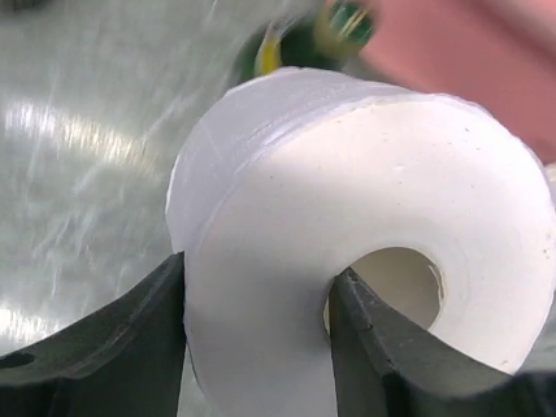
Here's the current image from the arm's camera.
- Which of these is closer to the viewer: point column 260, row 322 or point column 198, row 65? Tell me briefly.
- point column 260, row 322
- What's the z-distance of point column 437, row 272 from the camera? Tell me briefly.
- 13.9 cm or so.
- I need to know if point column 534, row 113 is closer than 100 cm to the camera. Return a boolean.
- True
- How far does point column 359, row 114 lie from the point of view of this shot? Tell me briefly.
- Maybe 11.8 cm.
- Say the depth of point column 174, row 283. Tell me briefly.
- Estimated at 12.1 cm.
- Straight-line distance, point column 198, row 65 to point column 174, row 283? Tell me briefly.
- Around 32.1 cm.
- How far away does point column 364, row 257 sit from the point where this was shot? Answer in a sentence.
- Point column 364, row 257 sits about 13.9 cm away.
